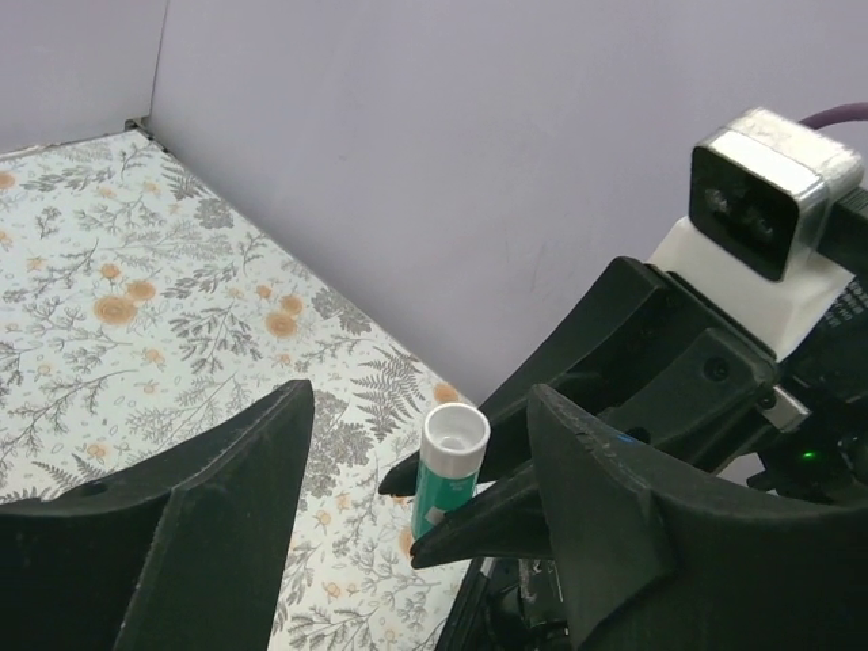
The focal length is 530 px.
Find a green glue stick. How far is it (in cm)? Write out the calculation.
Pixel: (456, 430)
Edge pixels: (419, 468), (476, 476)
Apparent size = √((476 - 419)² + (476 - 468)²) = 58 px
Physical size ≈ 1.8 cm
Distance from the camera = focal length × physical size / apparent size = 530 × 1.8 / 58 = 16.4 cm
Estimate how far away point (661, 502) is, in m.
0.069
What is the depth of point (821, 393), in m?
0.222
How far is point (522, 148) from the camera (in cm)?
59.1
